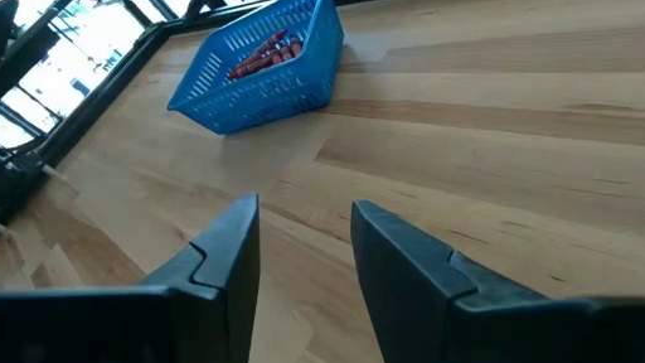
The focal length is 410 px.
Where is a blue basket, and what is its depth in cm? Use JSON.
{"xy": [228, 105], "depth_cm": 35.0}
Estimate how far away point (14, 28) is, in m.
0.523
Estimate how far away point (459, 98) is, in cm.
25.5
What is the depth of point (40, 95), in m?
3.065
